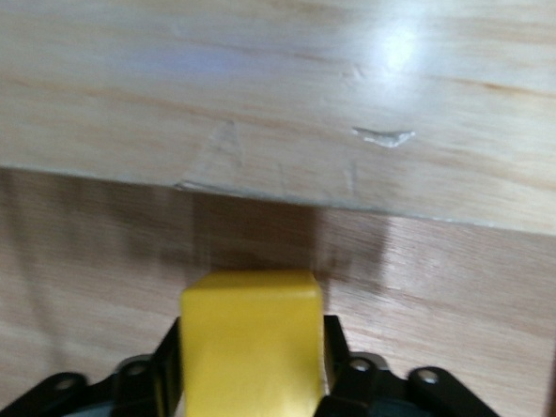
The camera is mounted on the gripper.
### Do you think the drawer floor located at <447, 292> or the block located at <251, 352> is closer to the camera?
the block

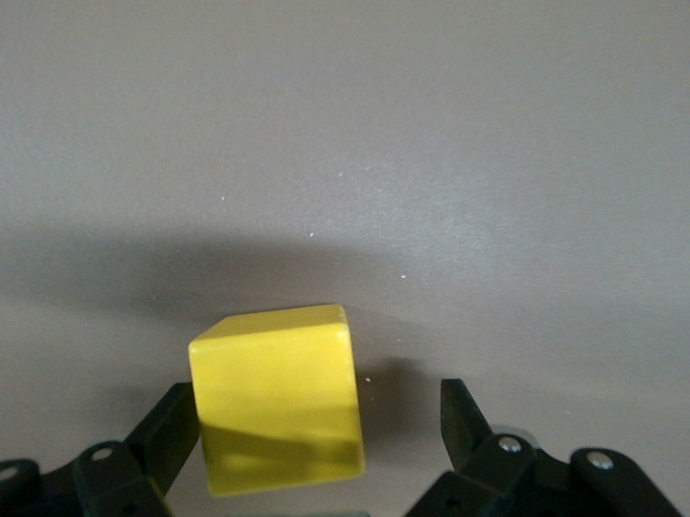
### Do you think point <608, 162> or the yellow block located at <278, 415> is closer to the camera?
the yellow block located at <278, 415>

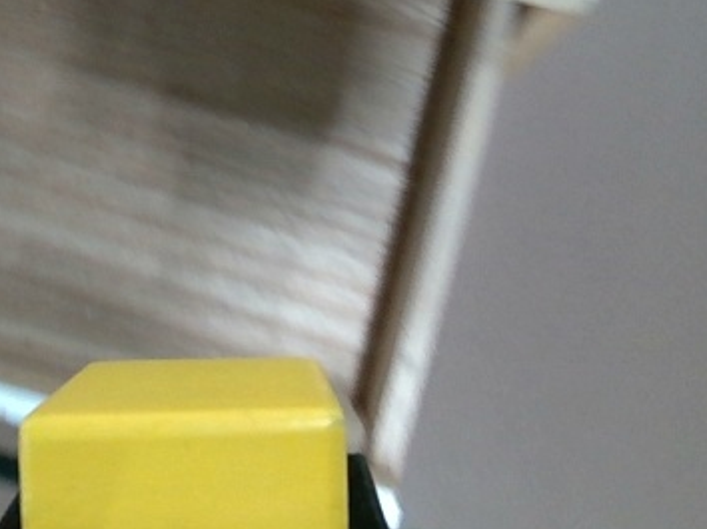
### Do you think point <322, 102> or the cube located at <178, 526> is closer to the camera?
the cube located at <178, 526>

